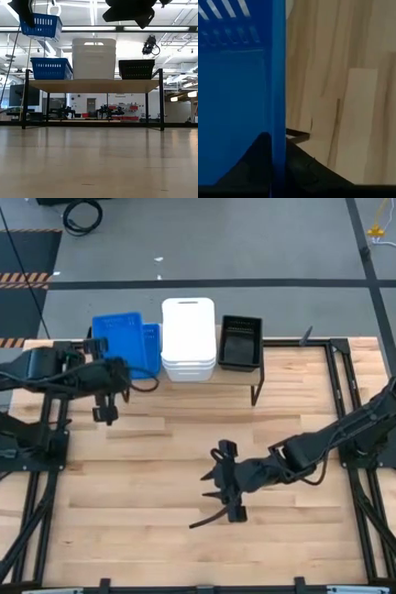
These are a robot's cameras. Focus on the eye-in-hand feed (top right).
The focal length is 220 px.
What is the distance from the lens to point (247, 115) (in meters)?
0.17

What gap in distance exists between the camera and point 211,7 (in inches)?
5.11

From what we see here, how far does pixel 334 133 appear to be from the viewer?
37.4cm

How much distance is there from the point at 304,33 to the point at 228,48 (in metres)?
0.24

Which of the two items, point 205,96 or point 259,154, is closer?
point 259,154

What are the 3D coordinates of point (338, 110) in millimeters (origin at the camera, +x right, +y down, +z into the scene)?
(64, 18, 374)

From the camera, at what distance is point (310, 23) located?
0.40 metres

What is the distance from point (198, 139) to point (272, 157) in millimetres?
118

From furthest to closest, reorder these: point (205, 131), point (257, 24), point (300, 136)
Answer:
point (300, 136) → point (205, 131) → point (257, 24)

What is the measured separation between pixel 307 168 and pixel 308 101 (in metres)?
0.32

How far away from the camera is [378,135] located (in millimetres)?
354

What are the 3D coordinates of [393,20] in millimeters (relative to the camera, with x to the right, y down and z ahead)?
(136, -114, 355)

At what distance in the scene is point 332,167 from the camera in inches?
14.65

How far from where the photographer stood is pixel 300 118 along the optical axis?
39.3 centimetres

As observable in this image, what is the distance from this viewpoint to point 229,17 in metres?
0.14

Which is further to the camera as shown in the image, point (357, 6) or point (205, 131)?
point (357, 6)

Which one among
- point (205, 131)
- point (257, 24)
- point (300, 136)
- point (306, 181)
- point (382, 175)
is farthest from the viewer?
point (300, 136)

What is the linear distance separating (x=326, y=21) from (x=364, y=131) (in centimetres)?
18.8

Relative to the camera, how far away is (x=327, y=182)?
63 millimetres

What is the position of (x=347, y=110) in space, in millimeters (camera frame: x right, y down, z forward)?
(77, 18, 369)

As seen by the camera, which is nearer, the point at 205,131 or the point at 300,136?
the point at 205,131

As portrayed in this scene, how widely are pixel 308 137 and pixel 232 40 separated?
0.26 metres

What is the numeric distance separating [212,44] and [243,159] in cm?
12.9
